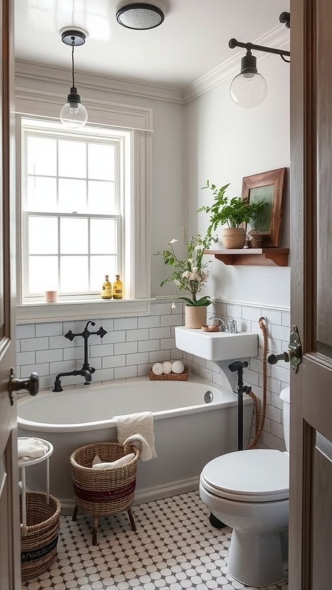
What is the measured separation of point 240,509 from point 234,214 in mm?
1763

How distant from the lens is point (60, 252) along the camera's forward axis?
3734 millimetres

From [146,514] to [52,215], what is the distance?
219cm

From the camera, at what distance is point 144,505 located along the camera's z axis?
299 centimetres

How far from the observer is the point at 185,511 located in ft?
9.53

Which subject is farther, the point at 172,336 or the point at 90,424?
the point at 172,336

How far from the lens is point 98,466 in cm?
264

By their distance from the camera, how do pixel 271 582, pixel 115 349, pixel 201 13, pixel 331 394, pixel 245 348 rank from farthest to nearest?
1. pixel 115 349
2. pixel 245 348
3. pixel 201 13
4. pixel 271 582
5. pixel 331 394

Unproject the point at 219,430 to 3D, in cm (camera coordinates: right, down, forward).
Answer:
(35, 89, 322)

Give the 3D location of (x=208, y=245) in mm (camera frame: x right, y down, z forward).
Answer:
(316, -372, 3637)

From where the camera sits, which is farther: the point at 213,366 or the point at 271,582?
the point at 213,366

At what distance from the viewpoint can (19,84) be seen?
335 cm

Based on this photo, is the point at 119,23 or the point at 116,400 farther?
the point at 116,400

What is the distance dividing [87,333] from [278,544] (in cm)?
190

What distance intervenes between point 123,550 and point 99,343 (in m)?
1.56

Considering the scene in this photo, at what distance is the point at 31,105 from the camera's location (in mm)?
3391

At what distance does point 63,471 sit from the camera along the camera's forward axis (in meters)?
2.86

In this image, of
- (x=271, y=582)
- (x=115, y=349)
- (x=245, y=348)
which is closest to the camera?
(x=271, y=582)

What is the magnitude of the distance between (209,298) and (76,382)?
46.2 inches

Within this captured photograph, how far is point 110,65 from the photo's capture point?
3.42m

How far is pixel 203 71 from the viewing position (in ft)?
11.5

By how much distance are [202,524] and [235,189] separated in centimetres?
214

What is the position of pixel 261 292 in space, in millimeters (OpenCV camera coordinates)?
(618, -13, 3154)
